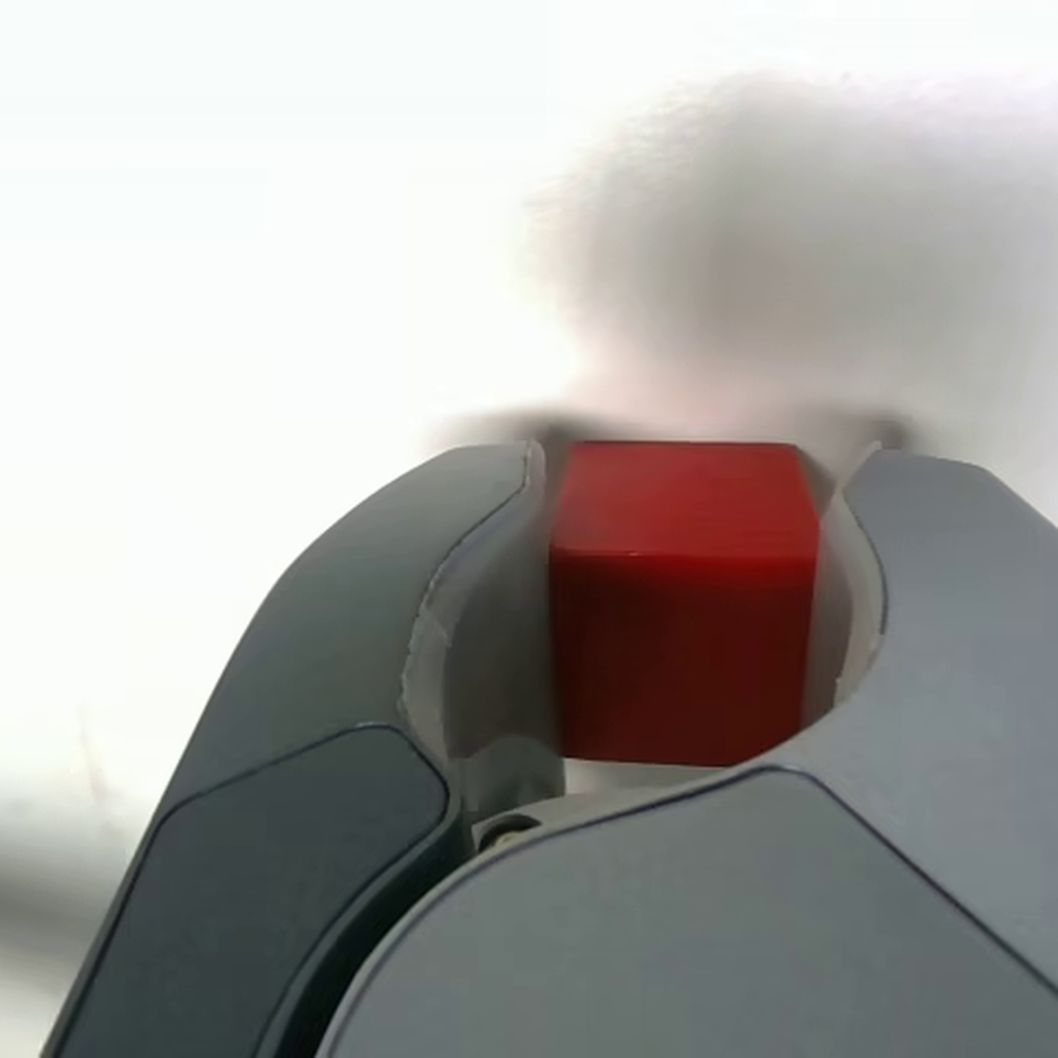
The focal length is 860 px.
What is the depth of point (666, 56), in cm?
13.2
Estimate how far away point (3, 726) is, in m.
0.221
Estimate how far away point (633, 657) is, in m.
0.127
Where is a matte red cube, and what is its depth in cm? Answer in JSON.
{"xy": [684, 549], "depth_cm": 12.0}
